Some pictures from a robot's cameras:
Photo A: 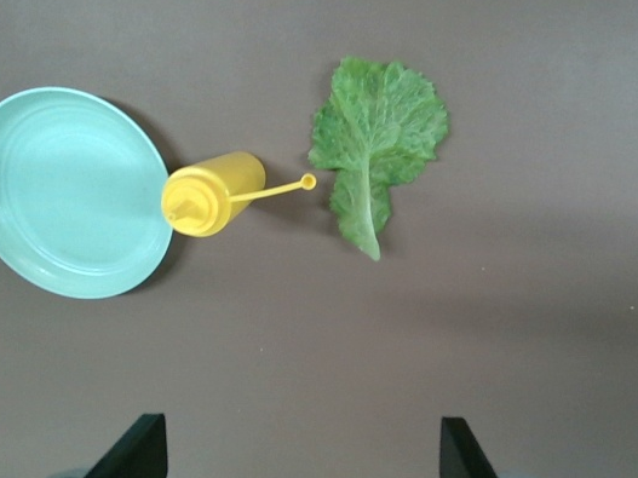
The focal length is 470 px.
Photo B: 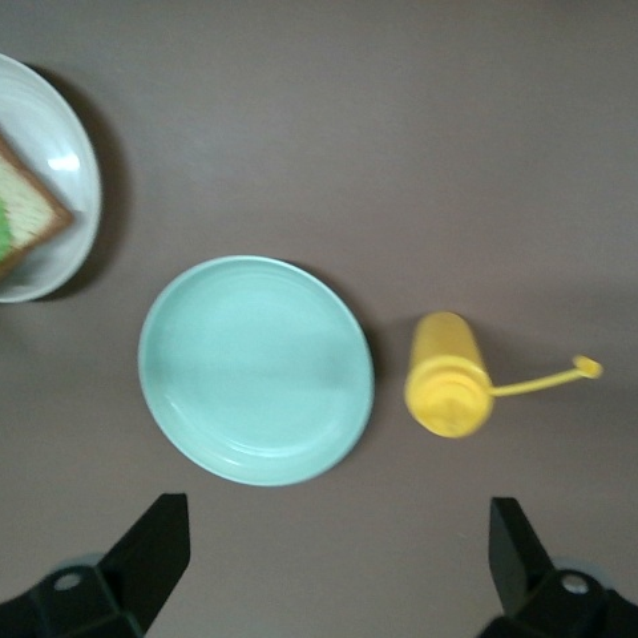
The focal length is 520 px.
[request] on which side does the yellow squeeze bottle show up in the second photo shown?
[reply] right
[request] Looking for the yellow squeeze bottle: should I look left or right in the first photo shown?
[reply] left
